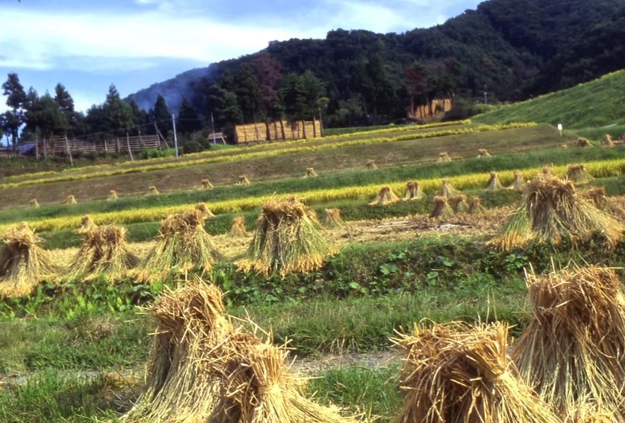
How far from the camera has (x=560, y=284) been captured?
361 cm

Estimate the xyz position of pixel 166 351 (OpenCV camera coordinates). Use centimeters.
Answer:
(-111, 106, 487)

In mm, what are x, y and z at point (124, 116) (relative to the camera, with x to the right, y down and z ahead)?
(-19993, -10053, 68579)

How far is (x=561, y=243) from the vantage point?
10.7 meters

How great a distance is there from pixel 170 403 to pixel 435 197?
50.3ft

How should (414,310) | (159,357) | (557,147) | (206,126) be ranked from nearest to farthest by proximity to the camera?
1. (159,357)
2. (414,310)
3. (557,147)
4. (206,126)

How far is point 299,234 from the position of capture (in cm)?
1145

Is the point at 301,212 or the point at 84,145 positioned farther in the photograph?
the point at 84,145

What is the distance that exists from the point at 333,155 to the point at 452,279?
2794 centimetres

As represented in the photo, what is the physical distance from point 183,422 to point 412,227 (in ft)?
42.4

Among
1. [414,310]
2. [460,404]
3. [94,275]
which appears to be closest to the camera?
[460,404]

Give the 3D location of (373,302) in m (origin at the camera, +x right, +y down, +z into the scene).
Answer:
(0.81, 1.23, 8.53)

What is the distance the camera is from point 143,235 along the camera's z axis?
2069 centimetres

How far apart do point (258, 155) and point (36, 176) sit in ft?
60.9

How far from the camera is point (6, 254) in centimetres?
1410

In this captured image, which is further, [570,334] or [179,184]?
[179,184]

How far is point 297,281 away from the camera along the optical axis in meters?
11.0

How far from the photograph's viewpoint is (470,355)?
2.63 m

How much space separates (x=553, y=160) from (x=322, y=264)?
18904mm

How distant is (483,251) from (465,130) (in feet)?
112

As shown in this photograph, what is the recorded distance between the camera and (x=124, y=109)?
69.1m

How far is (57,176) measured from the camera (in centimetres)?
4500

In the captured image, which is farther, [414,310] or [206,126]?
[206,126]
